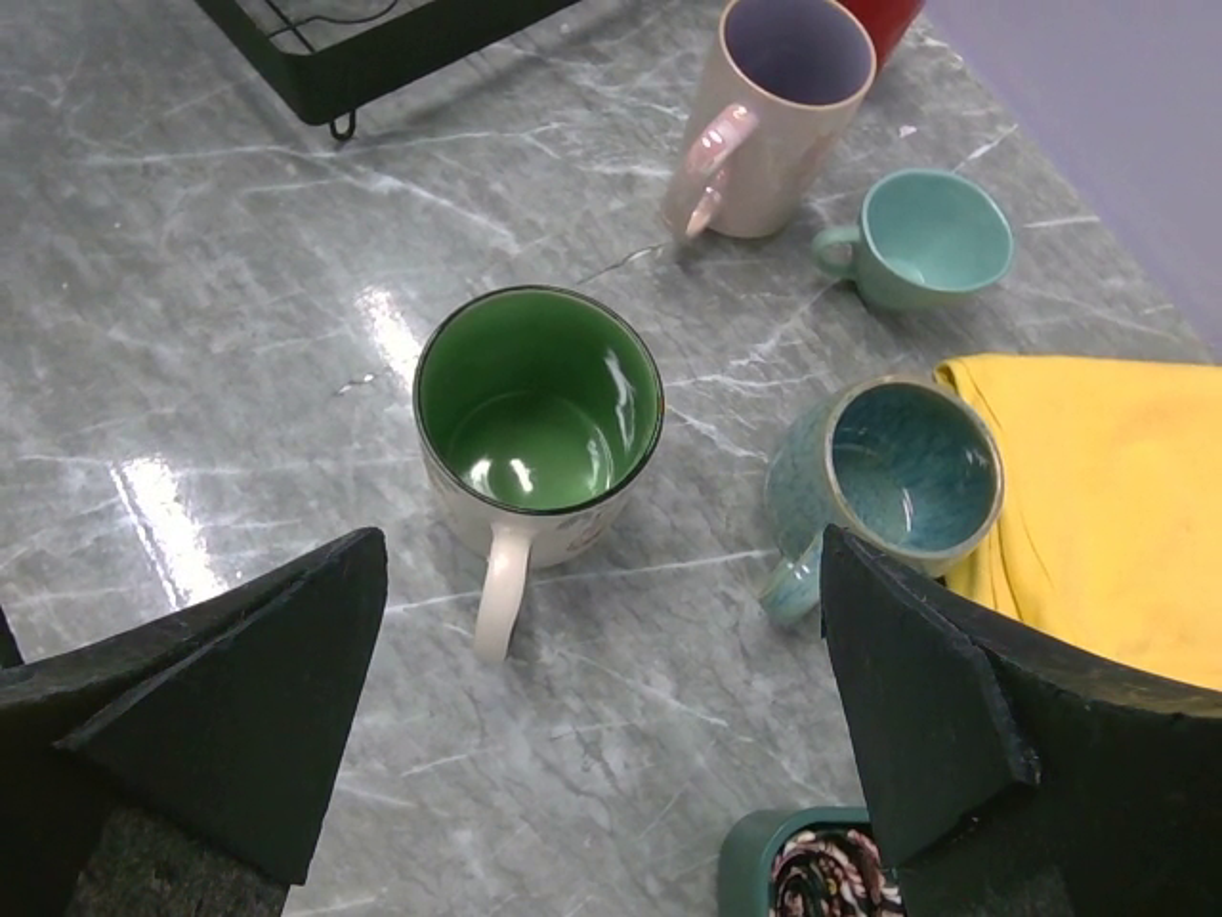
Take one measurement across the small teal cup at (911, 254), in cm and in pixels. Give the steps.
Physical size ≈ 9.4 cm
Edges: (864, 299), (981, 190)
Size in the image = √((981 - 864)² + (299 - 190)²) = 160 px
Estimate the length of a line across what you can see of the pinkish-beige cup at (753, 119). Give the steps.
Physical size ≈ 7.9 cm
Edges: (696, 102), (833, 144)
Size in the image = √((833 - 696)² + (144 - 102)²) = 143 px
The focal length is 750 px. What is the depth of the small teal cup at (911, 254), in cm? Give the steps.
Distance = focal length × physical size / size in the image = 750 × 9.4 / 160 = 44.1 cm
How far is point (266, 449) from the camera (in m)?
0.388
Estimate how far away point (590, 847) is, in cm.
35.1
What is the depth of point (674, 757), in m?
0.370
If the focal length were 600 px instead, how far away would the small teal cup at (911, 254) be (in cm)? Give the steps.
Distance = focal length × physical size / size in the image = 600 × 9.4 / 160 = 35.2 cm
